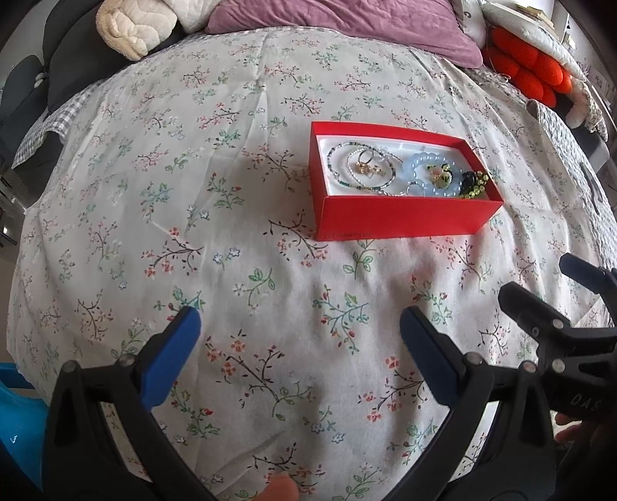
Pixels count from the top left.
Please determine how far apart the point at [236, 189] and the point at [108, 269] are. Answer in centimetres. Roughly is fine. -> That's roughly 16 cm.
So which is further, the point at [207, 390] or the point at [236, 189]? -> The point at [236, 189], it's more distant.
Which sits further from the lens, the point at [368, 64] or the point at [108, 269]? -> The farther one is the point at [368, 64].
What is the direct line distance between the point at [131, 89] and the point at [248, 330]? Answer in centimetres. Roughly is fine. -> Just about 54 cm.
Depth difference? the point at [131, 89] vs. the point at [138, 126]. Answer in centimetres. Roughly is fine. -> The point at [131, 89] is farther by 5 cm.
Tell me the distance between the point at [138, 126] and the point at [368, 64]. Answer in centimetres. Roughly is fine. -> Around 41 cm.
